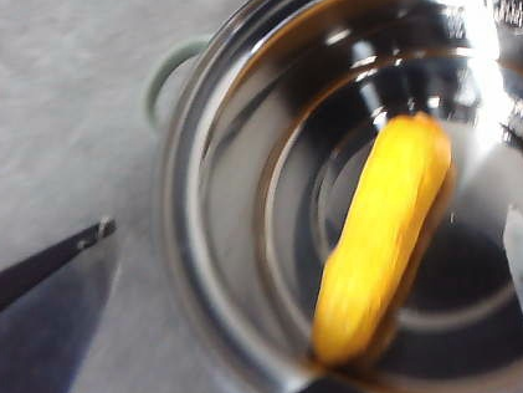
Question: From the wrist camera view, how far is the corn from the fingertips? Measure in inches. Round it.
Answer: 6 inches

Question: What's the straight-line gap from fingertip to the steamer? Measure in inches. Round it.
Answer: 7 inches

